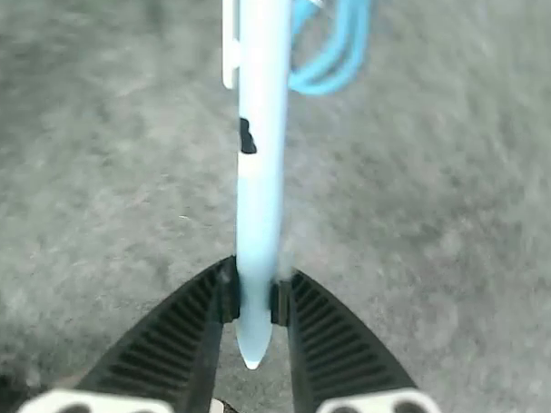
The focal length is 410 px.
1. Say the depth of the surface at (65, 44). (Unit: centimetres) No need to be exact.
Roughly 20 centimetres
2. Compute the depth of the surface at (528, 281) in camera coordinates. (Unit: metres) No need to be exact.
Roughly 0.25 metres
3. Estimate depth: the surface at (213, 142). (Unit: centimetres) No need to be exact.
Roughly 22 centimetres
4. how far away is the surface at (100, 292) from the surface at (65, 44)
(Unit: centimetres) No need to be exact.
Roughly 13 centimetres
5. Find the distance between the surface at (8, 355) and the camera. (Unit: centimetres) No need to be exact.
Roughly 23 centimetres
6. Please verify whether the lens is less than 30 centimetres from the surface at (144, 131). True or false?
True
